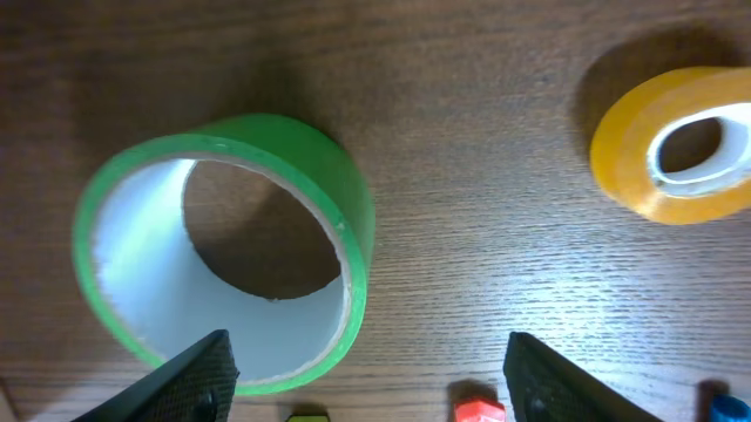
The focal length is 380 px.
1. Measure how far the yellow tape roll at (692, 195) is from the gripper's fingertips. Use metres.
0.121 metres.
2. How far sideways must you move the gripper to be aligned with the green tape roll at (160, 299) (metres)?
Left: 0.077 metres.
3. In the direction the gripper is pointing, how far off is the green tape roll at (160, 299) (metres)?
0.039 metres.
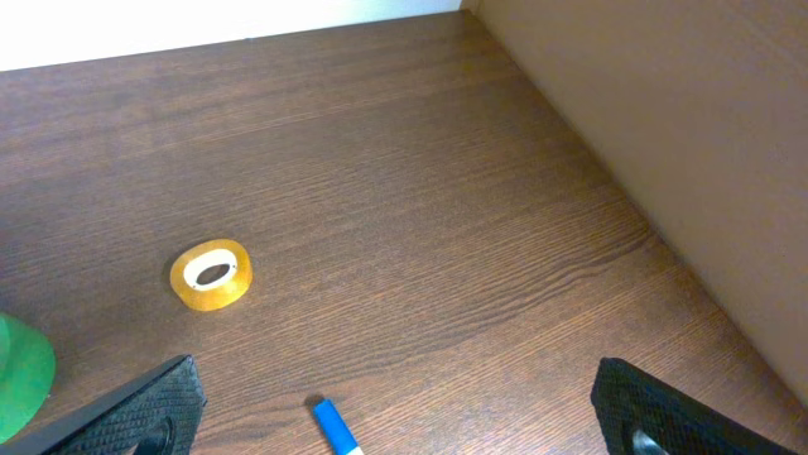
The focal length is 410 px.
4. Measure how far the small yellow tape roll at (208, 296) is from the gripper's fingertips. Use metres.
0.262 metres.
5. How far sideways must you move the gripper to be aligned with the green roll at (27, 351) (metres)?
Left: 0.239 metres.
6. In the direction the gripper is pointing, how far off is the green roll at (27, 351) (metres)?
0.129 metres.
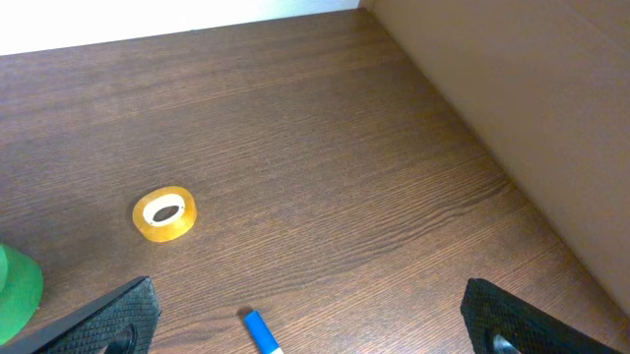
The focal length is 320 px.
7. Measure how far the small yellow tape roll at (160, 230) is from the gripper's fingertips. Use metres.
0.262 metres.
8. How far sideways must you move the gripper to be aligned with the green roll at (21, 271) (metres)?
Left: 0.240 metres.
9. In the direction the gripper is pointing, how far off is the green roll at (21, 271) (metres)?
0.130 metres.
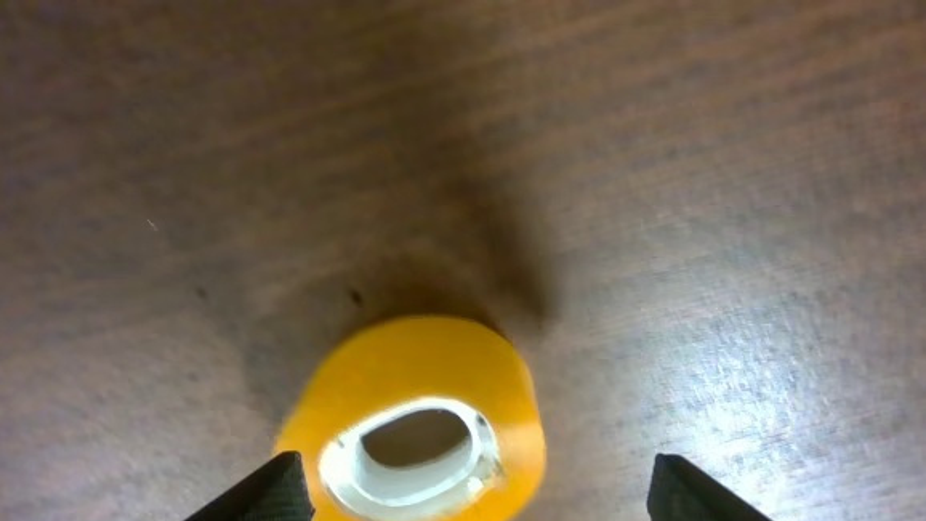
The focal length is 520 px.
10. Measure how far the yellow tape roll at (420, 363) is from the gripper's fingertips. Use metres.
0.025 metres.
